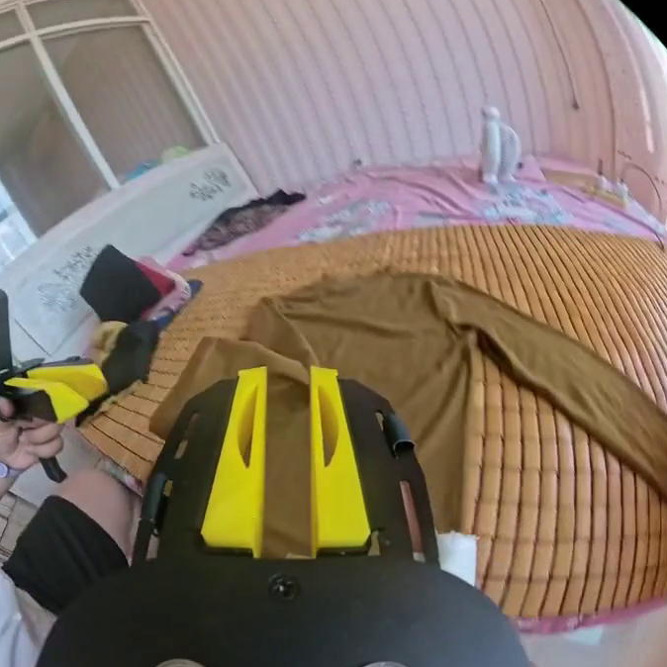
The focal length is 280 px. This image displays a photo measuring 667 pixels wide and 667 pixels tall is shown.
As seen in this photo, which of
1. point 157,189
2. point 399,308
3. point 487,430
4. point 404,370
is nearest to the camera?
point 487,430

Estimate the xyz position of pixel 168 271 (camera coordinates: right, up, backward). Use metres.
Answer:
(-0.585, 0.241, -0.888)

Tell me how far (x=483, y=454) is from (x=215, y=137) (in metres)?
2.525

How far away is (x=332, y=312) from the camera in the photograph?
0.613m

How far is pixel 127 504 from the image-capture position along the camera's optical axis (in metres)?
0.394

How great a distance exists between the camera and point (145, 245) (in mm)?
1303

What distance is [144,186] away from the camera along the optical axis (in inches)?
50.88

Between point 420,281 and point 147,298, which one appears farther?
point 147,298

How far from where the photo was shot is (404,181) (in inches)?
51.71

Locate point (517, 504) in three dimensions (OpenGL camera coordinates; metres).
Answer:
(0.219, -0.181, -0.246)

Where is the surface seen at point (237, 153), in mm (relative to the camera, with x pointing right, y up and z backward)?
(-703, 1464, -1919)

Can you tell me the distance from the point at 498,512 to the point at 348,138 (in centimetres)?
214.2

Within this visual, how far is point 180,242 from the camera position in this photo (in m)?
1.497

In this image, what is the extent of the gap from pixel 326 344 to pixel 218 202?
1722 millimetres

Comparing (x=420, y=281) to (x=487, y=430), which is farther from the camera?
(x=420, y=281)

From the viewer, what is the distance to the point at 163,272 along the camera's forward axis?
853 millimetres

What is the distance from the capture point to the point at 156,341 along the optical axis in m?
0.726

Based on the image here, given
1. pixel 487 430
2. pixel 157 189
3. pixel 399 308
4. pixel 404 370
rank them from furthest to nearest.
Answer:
pixel 157 189, pixel 399 308, pixel 404 370, pixel 487 430

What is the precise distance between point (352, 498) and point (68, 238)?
1.605 m

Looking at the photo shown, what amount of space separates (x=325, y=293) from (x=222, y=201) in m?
1.583

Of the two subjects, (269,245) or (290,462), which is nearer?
(290,462)

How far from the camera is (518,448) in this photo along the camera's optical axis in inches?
11.57

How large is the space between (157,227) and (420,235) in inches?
55.89
